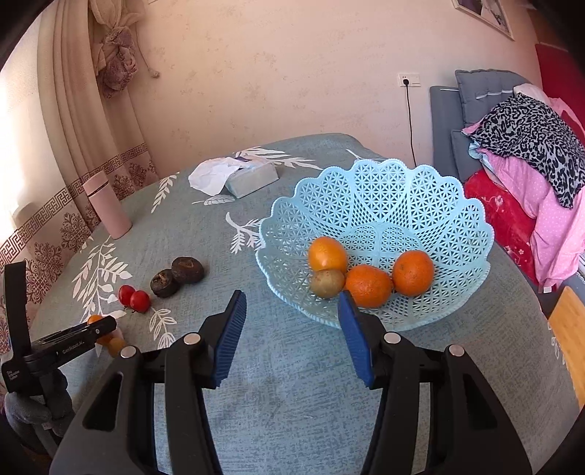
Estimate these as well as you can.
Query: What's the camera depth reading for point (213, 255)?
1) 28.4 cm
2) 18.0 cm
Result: 1
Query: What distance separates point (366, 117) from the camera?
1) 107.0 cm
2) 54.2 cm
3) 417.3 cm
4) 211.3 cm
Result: 1
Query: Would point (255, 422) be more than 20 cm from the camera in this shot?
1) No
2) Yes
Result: 1
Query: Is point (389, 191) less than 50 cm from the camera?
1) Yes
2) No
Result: 1
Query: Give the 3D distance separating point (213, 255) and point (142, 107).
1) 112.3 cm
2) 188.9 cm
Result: 1
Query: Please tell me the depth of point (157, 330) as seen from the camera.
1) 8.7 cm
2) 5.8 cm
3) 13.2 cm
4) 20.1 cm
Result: 4
